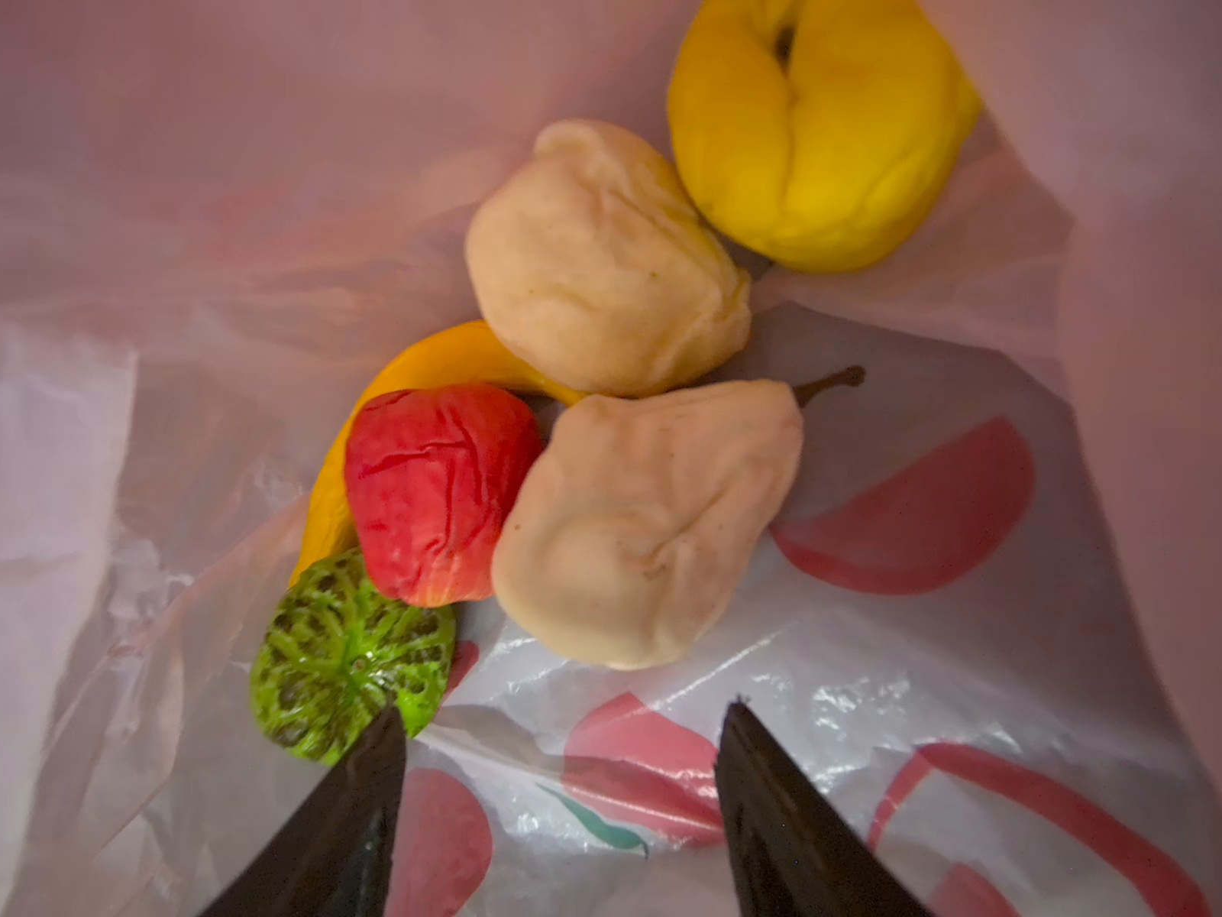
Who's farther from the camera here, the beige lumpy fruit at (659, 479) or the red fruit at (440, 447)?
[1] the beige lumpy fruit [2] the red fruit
[2] the red fruit
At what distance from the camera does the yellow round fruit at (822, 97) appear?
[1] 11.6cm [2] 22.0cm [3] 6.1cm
[1] 11.6cm
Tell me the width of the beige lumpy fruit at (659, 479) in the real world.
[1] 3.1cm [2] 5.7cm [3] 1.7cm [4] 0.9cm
[2] 5.7cm
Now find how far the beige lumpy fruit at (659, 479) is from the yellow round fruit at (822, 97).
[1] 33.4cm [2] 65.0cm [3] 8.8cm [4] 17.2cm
[3] 8.8cm
